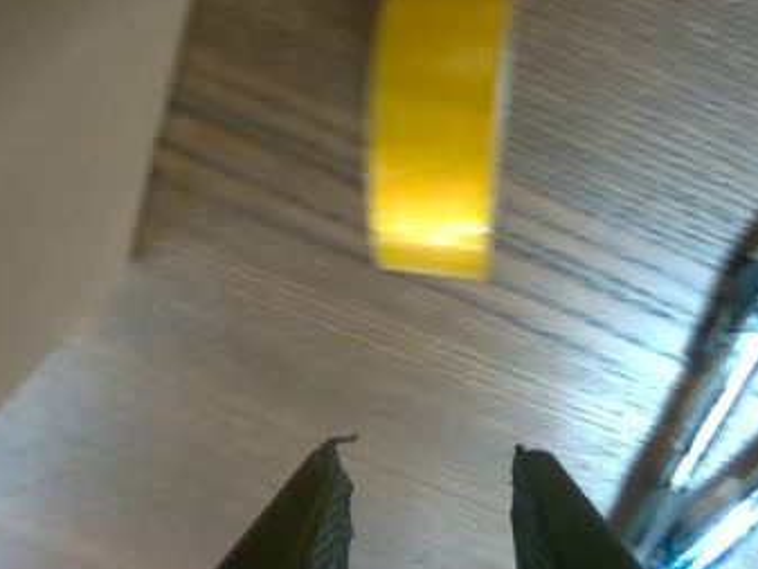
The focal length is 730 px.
distance, fingertips to the yellow tape roll located at (444, 30) - 66 mm.
